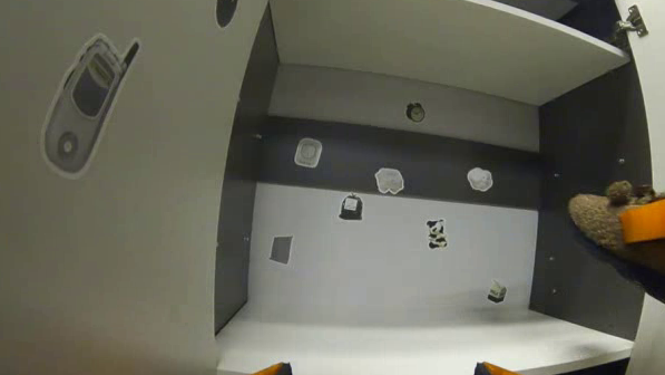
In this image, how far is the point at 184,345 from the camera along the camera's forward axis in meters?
0.18

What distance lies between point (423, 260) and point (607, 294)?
11.23 inches

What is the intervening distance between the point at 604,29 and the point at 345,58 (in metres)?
0.41

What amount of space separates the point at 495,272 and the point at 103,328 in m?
0.57

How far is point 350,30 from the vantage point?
438 mm

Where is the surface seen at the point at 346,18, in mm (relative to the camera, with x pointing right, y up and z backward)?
(11, 245, -409)

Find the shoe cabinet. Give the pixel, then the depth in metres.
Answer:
(384, 351), 0.327 metres

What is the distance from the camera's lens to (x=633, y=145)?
1.090 ft

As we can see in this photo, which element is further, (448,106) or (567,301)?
(448,106)

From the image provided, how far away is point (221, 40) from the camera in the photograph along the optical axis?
0.20 m

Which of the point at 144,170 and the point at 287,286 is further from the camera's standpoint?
the point at 287,286

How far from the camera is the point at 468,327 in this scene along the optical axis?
16.59 inches

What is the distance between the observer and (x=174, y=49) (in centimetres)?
14.3

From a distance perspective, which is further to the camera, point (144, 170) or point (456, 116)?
point (456, 116)

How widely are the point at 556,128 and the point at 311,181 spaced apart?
1.401ft

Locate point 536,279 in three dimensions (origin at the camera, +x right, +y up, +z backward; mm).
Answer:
(349, -178, -522)

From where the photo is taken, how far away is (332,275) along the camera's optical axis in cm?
51.5

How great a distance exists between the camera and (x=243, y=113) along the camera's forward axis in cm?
37.6
